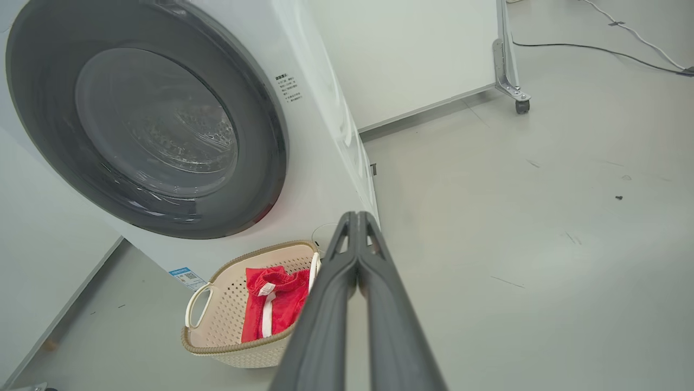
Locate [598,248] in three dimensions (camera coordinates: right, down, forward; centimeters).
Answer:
(49.4, 7.1, 49.9)

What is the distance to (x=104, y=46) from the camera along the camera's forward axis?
1.271ft

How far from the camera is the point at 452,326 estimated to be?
497 mm

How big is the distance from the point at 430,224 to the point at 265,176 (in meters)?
0.445

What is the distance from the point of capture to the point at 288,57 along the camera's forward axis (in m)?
0.420

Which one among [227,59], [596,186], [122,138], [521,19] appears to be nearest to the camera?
[227,59]

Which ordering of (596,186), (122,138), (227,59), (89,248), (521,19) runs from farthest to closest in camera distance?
1. (521,19)
2. (89,248)
3. (596,186)
4. (122,138)
5. (227,59)

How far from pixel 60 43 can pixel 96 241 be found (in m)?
1.083

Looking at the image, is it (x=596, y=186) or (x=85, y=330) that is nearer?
(x=596, y=186)

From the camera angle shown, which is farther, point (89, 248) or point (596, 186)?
point (89, 248)

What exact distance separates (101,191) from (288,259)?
411 millimetres

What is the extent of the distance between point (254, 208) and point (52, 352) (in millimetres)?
1067

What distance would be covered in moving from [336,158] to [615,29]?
5.335 ft

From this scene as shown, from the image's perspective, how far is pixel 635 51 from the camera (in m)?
0.964

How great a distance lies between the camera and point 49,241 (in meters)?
0.948

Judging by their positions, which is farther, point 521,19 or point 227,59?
point 521,19

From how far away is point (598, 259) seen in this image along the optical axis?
48.6cm

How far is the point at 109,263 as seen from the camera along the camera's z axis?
1262 millimetres

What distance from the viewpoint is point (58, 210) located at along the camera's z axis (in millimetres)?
1014

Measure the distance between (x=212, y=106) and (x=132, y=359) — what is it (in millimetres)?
752

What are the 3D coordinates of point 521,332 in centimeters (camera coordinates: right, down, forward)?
(30.2, 20.6, 44.5)

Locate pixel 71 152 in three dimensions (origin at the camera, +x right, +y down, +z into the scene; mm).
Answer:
(-526, -114, 490)

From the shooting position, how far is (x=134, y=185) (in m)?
0.559
